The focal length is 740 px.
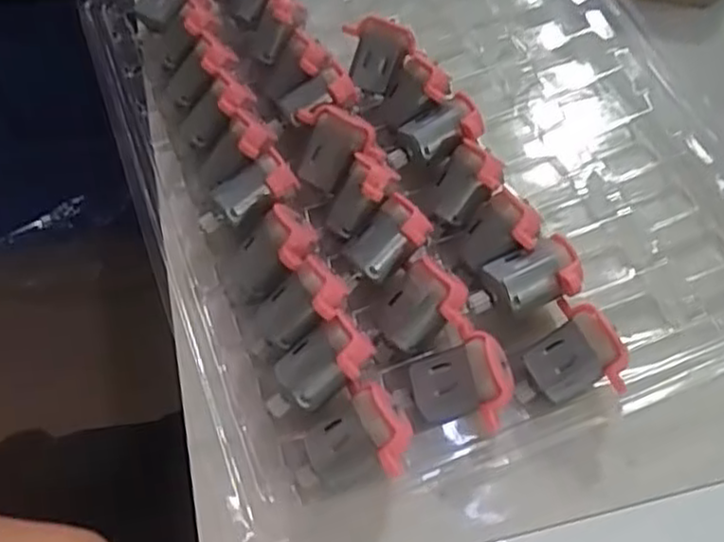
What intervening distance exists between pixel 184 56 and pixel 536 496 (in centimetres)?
20.6

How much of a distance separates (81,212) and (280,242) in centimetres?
92.2

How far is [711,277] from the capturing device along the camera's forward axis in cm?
25.1

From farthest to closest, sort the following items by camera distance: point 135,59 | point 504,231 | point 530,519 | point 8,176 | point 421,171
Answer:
point 8,176 > point 135,59 > point 421,171 > point 504,231 > point 530,519

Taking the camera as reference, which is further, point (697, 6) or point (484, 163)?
point (697, 6)

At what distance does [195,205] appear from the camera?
268 millimetres

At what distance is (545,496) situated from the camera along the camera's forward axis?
214 mm

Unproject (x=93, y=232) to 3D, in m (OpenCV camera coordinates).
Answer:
(-0.410, -0.059, 1.126)

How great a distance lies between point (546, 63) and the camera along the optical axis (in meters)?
0.301

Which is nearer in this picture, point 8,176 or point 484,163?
point 484,163

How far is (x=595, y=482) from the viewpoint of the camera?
0.711 ft

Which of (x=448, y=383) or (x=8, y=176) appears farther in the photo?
(x=8, y=176)

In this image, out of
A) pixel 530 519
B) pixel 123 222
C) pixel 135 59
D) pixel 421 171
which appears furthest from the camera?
pixel 123 222

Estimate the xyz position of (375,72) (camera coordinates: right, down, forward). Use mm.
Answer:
(5, -76, 282)

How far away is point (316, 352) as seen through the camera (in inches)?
8.45

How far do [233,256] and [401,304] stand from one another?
6.1cm

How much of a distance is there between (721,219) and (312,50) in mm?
159

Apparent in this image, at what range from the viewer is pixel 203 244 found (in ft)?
0.843

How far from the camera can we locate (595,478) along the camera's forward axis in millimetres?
217

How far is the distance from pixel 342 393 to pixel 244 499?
0.041 metres

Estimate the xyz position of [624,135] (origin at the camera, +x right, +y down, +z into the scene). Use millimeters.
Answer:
(101, -52, 283)

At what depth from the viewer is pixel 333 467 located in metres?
0.204

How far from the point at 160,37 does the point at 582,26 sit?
17.7cm
